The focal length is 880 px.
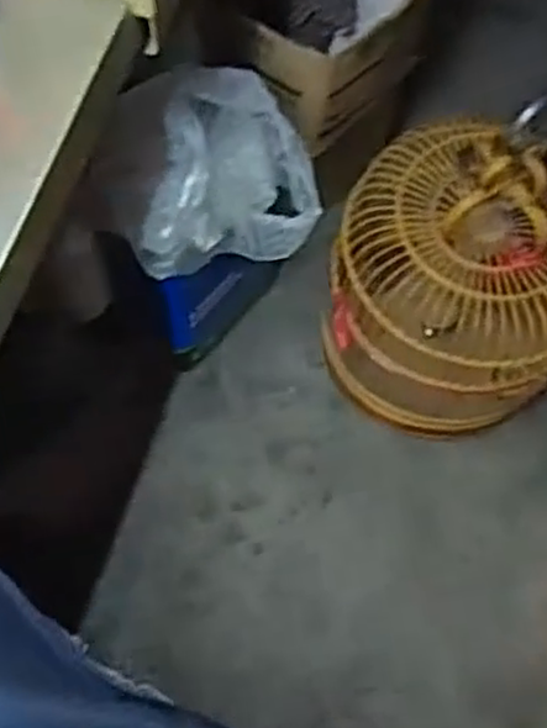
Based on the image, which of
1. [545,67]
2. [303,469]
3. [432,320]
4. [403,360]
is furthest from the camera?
[545,67]

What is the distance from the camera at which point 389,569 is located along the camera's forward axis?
1213 millimetres

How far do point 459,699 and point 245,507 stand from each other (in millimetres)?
381

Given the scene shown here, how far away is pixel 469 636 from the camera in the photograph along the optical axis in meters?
1.17

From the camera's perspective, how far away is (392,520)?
1227 mm

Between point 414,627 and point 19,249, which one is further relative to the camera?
point 414,627

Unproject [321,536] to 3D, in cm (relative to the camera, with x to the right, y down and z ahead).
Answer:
(6.7, 24.4, 123.7)

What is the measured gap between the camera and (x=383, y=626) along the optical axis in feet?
3.90

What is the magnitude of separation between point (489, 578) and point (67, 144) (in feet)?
2.79

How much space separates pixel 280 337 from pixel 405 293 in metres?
0.33

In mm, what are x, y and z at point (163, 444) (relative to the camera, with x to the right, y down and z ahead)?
(-163, 120, 1285)

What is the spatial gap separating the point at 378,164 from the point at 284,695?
0.71 metres

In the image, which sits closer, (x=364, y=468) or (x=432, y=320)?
(x=432, y=320)

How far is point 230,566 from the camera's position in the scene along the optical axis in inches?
48.59

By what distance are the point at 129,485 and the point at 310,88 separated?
1.949ft

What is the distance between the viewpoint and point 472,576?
1.19 meters

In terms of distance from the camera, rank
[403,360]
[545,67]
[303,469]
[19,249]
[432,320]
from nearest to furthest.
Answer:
[19,249] → [432,320] → [403,360] → [303,469] → [545,67]

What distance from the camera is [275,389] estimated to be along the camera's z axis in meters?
1.31

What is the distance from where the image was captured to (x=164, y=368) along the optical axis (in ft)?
4.27

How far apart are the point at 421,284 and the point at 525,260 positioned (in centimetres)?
12.2

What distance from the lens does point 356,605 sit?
1204 millimetres

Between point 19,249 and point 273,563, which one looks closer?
point 19,249

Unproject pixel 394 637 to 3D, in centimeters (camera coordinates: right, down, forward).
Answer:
(16.1, 36.8, 118.1)
